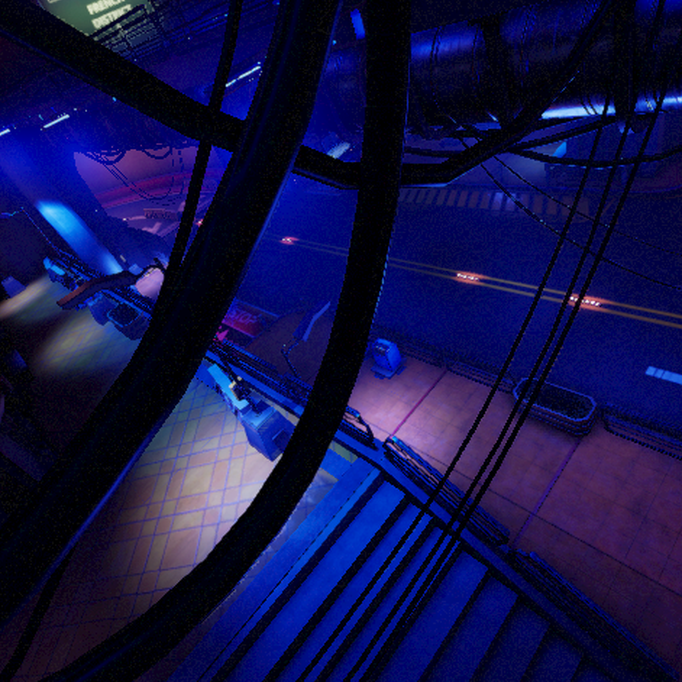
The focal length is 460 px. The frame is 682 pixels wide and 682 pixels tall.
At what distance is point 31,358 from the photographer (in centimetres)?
2051

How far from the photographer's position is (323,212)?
3250 centimetres

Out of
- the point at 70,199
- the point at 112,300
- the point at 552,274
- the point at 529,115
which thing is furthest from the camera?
the point at 70,199

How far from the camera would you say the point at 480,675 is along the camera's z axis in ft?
30.9

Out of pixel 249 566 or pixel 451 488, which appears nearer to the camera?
pixel 249 566

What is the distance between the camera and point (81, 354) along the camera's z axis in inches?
757

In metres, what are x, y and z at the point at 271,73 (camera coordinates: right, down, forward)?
(-0.22, -0.86, 1.43)

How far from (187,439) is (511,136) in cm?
1245

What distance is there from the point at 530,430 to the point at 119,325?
1560 cm

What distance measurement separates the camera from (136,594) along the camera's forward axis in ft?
33.8

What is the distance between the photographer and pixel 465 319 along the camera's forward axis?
20.0m

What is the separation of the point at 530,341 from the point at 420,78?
1298 centimetres

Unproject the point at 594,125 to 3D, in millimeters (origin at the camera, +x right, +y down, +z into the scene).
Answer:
(4134, -3560, 7707)

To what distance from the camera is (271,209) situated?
152 cm

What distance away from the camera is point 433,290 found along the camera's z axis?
870 inches

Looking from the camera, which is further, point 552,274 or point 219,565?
point 552,274

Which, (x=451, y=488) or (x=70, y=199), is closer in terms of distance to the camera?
(x=451, y=488)

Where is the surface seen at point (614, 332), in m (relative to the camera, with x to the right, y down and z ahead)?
(9.66, -0.37, 17.14)

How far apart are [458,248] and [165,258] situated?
69.7 ft

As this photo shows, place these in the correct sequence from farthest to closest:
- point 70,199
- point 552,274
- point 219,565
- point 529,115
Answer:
point 70,199
point 552,274
point 529,115
point 219,565

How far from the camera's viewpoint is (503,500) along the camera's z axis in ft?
45.4

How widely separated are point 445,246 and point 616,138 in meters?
9.25

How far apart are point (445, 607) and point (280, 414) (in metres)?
5.39
